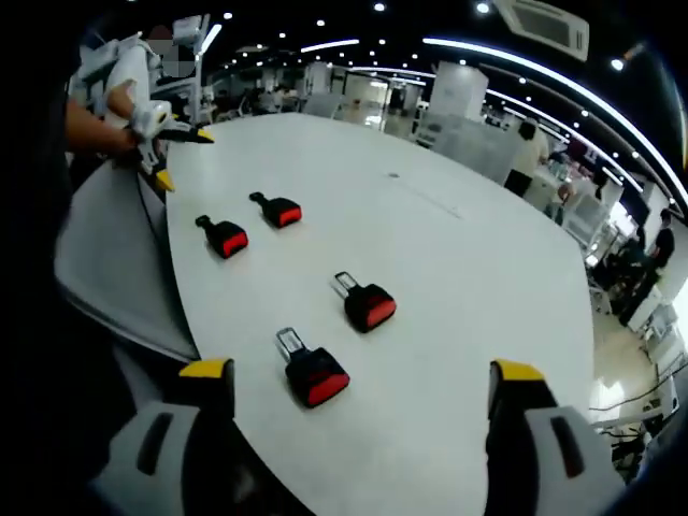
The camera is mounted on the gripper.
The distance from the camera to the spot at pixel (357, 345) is twenty-five centimetres.
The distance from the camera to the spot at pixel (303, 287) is thirty centimetres.
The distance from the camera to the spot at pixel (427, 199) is fifty-seven centimetres.
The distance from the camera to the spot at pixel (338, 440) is seventeen centimetres.
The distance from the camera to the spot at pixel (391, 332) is twenty-six centimetres.
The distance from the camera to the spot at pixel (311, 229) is thirty-nine centimetres.
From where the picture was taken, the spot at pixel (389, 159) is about eighty centimetres away.
